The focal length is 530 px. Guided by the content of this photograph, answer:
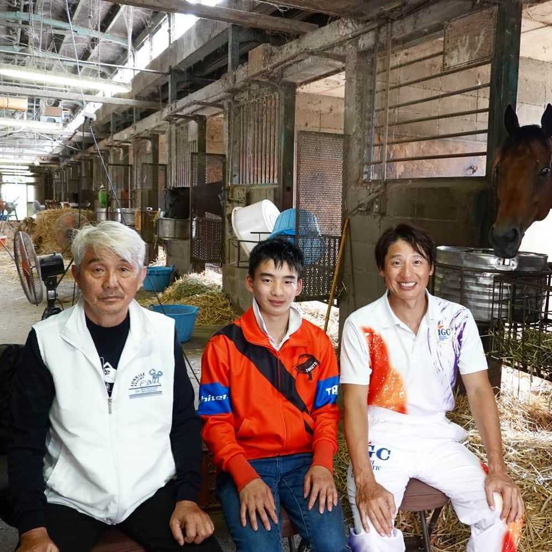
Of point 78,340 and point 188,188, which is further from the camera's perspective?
point 188,188

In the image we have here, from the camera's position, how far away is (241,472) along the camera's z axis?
1506mm

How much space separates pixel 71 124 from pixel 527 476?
16037 millimetres

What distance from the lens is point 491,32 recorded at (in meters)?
3.15

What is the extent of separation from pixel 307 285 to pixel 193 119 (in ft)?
14.1

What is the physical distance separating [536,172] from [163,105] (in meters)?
7.51

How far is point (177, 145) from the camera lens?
884 centimetres

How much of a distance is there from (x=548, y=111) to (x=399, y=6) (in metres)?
1.50

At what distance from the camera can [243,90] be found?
20.4 feet

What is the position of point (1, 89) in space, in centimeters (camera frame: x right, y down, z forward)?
(-449, -305, 866)

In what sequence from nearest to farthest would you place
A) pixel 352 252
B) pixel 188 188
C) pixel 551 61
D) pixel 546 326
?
pixel 546 326, pixel 352 252, pixel 551 61, pixel 188 188

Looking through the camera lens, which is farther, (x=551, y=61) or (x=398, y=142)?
(x=551, y=61)

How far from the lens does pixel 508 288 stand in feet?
7.51

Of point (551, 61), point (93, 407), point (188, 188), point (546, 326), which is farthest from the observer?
point (188, 188)

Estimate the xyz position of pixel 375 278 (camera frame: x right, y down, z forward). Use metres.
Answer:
(0.83, 0.02, 4.39)

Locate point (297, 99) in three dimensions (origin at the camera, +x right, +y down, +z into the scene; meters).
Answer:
(0.29, -2.36, 7.05)

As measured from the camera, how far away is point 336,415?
173 centimetres

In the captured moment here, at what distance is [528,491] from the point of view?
2.13 m

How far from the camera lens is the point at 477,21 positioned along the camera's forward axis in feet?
10.6

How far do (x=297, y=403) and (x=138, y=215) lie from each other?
28.1ft

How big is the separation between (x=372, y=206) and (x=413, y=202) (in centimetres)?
51

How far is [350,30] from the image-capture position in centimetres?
421

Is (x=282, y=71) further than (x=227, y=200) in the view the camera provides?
No
